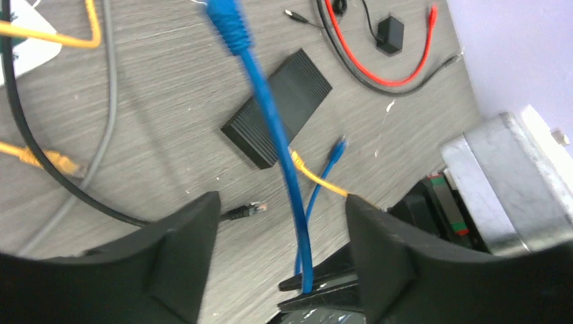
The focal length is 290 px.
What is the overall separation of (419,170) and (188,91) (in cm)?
39.8

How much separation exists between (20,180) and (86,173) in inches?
1.71

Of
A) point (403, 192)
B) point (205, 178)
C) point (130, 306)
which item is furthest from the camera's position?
point (403, 192)

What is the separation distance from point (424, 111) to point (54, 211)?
542 millimetres

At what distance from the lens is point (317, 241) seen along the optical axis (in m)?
0.377

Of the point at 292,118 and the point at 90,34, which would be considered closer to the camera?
the point at 90,34

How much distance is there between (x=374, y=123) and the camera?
0.451 m

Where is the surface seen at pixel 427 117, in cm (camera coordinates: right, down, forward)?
(25.6, -8.2, 52.8)

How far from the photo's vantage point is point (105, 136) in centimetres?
25.9

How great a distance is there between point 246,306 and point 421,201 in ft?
0.809

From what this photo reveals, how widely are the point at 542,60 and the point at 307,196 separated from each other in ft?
1.780

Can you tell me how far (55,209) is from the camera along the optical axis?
239mm

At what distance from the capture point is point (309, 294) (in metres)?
0.185

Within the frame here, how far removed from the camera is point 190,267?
8.9 cm

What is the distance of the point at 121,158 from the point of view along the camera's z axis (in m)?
0.268

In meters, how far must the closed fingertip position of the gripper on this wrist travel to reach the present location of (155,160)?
0.183

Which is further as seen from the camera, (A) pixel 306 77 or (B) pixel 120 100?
(A) pixel 306 77

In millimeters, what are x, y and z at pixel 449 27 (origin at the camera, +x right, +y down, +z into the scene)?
(336, -278, 595)

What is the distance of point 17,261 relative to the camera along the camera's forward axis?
0.117 feet

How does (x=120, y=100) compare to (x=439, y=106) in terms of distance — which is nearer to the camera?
(x=120, y=100)

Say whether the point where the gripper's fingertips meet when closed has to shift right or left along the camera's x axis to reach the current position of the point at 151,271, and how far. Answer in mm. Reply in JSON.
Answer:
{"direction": "left", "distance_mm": 26}

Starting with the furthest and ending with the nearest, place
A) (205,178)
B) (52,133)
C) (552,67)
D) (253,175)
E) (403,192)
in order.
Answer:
(552,67) → (403,192) → (253,175) → (205,178) → (52,133)

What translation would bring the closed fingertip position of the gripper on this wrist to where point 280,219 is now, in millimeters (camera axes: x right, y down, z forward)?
(-4, 49, 201)

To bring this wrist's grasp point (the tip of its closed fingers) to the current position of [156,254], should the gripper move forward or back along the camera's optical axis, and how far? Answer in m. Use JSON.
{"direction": "back", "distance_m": 0.078}

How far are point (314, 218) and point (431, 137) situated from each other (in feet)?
0.973

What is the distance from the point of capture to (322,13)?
0.409 m

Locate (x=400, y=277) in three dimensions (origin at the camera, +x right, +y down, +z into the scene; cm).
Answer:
(2.5, 2.5, 6.4)
